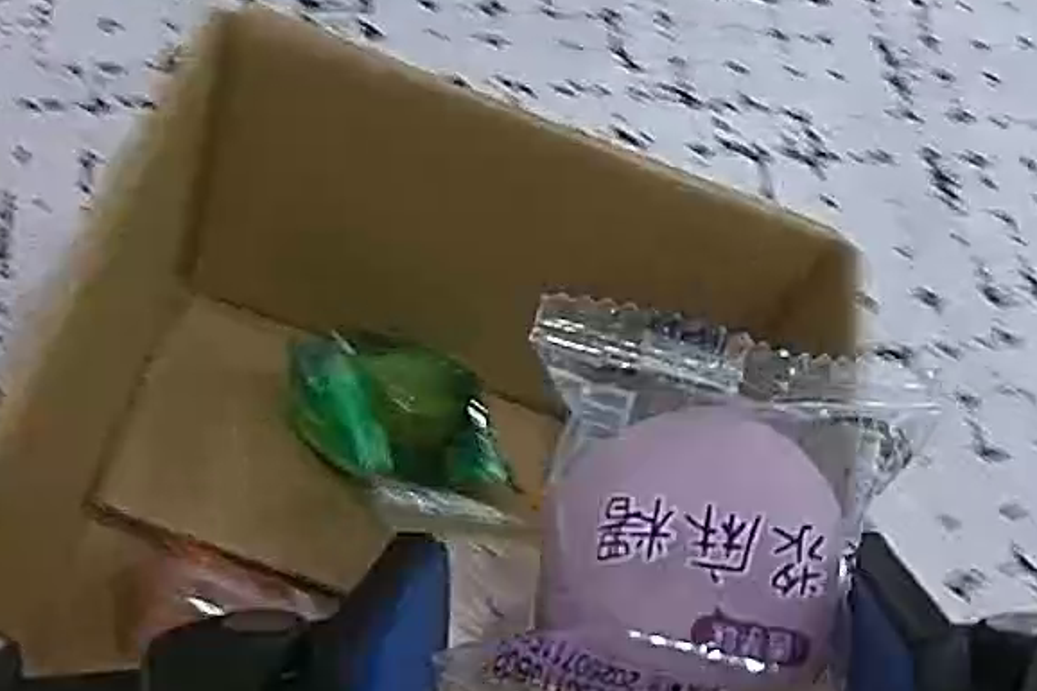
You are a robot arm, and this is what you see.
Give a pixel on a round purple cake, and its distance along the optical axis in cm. 702,548, 13.4cm
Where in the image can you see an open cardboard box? 370,162
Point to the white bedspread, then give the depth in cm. 1016,162, 46.7cm
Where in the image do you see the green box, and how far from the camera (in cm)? No green box in view.
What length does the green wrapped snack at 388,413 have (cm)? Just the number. 4.7
